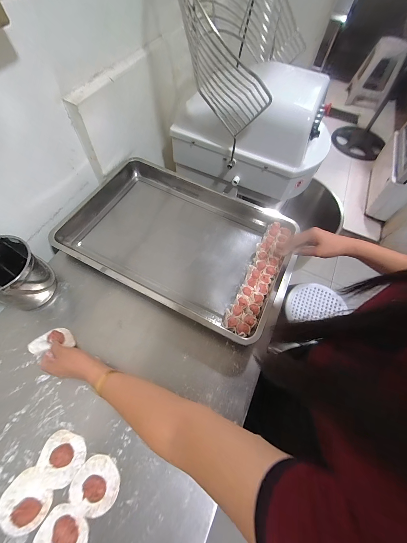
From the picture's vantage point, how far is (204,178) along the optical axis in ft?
2.886

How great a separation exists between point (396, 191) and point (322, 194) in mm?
717

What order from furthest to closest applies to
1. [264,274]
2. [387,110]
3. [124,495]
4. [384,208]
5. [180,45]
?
1. [387,110]
2. [384,208]
3. [180,45]
4. [264,274]
5. [124,495]

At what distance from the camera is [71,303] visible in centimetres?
55.6

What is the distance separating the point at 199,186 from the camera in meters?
0.691

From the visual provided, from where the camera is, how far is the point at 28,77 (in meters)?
0.436

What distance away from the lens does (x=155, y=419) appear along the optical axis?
1.011 ft

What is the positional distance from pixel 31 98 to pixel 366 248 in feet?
2.413

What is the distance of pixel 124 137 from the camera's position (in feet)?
2.279

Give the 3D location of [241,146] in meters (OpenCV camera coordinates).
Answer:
(0.120, -0.395, 0.703)

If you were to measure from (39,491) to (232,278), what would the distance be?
1.849ft

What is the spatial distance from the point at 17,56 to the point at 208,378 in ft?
2.381

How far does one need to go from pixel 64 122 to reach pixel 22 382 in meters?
0.601

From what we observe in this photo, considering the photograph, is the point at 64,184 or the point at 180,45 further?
the point at 180,45

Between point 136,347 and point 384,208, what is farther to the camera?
point 384,208

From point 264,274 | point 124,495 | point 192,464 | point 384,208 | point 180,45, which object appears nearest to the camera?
point 192,464

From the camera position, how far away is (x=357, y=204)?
1656 millimetres

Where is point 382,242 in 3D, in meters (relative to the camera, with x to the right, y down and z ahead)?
(1.232, -0.200, 1.536)

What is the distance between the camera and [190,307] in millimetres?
559

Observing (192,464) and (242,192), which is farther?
(242,192)

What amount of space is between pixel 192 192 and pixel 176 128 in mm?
255

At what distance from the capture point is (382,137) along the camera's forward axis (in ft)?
6.596

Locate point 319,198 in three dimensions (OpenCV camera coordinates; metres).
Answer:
(0.542, -0.339, 1.037)
